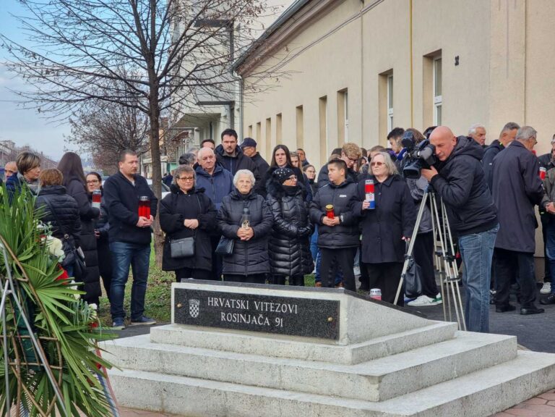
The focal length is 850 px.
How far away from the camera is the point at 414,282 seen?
10023 mm

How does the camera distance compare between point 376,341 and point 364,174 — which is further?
point 364,174

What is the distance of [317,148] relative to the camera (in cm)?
2400

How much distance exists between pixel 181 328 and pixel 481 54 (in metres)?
7.91

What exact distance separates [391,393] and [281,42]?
2166cm

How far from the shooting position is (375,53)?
1808 centimetres

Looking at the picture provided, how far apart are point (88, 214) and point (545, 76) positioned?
7000mm

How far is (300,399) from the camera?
5.70 metres

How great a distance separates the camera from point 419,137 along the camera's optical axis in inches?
375

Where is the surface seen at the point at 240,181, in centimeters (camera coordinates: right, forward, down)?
(-42, 965, -31)

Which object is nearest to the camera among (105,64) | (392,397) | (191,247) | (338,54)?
(392,397)

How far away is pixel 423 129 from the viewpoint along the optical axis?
50.6ft

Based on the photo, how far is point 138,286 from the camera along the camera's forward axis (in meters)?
10.2

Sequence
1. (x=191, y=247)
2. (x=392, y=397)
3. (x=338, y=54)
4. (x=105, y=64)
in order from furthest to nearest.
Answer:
1. (x=338, y=54)
2. (x=105, y=64)
3. (x=191, y=247)
4. (x=392, y=397)

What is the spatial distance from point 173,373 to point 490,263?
315cm

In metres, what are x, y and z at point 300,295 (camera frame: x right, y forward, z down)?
(0.17, 6.30, 0.64)

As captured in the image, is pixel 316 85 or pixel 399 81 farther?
pixel 316 85

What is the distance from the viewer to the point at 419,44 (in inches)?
610

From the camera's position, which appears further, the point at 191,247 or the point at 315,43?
the point at 315,43

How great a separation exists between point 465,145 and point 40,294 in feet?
15.6

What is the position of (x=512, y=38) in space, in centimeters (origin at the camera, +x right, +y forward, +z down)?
(346, 1259, -251)

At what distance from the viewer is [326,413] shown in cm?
559

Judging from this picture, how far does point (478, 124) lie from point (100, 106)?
8.00 m
